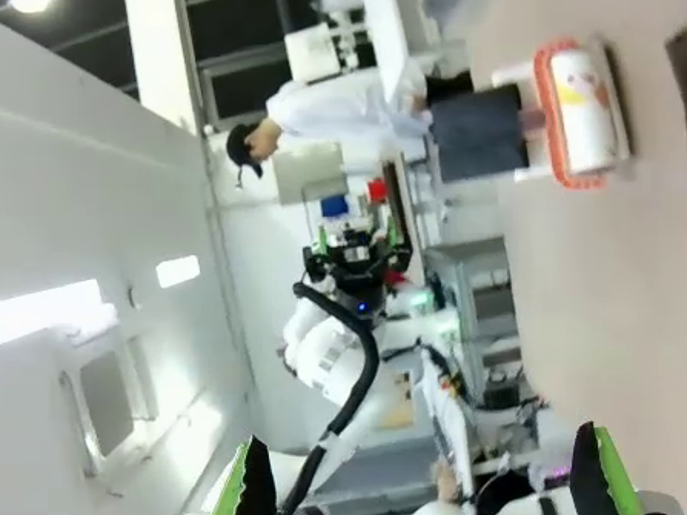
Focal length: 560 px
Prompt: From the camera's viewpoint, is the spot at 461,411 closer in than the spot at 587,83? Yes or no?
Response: no

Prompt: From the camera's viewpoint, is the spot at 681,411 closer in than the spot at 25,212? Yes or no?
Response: yes

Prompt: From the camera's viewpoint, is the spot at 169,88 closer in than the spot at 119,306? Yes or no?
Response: no

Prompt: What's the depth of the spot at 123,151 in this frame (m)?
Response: 3.94 m

